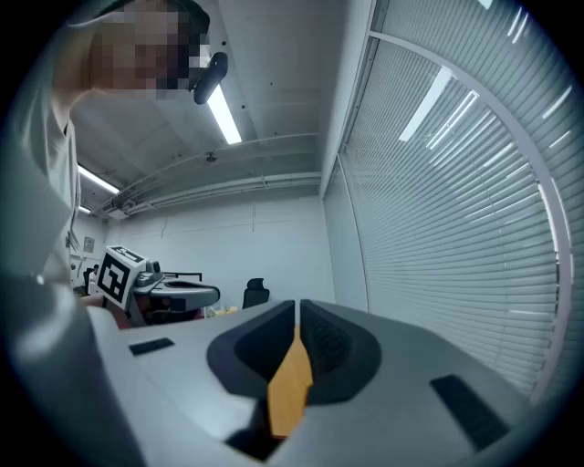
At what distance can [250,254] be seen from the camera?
2.513 m

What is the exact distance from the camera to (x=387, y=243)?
756 mm

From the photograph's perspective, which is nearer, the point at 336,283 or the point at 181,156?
the point at 336,283

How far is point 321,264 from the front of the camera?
93.77 inches

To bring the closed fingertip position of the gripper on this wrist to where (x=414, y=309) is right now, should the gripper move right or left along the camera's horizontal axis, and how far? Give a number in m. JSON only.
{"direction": "right", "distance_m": 0.588}

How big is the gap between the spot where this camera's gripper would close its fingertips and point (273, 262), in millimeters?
2452

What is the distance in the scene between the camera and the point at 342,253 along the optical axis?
5.224 ft

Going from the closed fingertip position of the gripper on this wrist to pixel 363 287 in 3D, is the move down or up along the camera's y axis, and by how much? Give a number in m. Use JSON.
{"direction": "down", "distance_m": 0.429}

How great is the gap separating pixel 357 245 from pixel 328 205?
113.4 cm

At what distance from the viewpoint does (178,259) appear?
8.193 feet

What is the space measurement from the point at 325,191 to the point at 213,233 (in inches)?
95.07

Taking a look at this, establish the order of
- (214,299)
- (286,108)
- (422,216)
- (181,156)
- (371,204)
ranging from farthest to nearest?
(181,156)
(286,108)
(371,204)
(422,216)
(214,299)

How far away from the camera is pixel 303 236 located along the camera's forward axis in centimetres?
257.9

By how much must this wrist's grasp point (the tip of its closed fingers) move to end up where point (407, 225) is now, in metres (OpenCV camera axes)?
(0.557, -0.076, 0.473)

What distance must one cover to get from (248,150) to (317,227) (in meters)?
2.147

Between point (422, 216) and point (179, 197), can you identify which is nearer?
point (422, 216)

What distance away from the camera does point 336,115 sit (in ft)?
3.871

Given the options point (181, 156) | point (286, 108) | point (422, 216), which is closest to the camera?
point (422, 216)

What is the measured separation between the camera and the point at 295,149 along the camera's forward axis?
251.5 cm

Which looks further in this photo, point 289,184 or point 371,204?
point 289,184

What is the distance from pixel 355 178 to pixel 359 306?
3.885ft

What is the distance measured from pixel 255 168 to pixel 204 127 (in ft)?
4.411

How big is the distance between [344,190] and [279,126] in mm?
1975

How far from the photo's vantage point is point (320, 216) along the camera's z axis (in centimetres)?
267.6

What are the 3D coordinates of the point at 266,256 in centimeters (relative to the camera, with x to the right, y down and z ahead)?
(-56.6, 49.1, 249.3)

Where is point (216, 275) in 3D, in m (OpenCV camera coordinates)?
(-1.584, 0.896, 2.399)

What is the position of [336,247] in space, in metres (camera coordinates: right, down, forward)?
(0.540, 0.240, 1.858)
